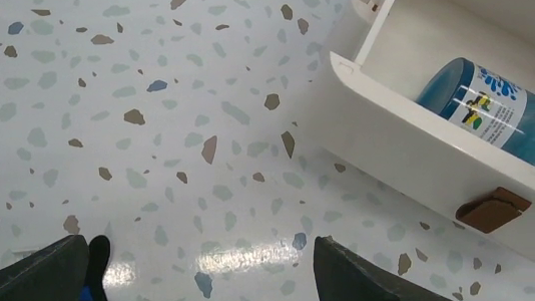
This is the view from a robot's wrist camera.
Along the approach direction, how far is the brown handle past the fingertips?
5.9 cm
Please estimate the fingertips' distance from the blue jar.
19.3 cm
is the brown handle left of the jaws
no
Please say if the drawer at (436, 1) is on the left or right of the tool.
right
From the tips of the fingers, how far forward along the approach axis is the drawer?
24.5 cm
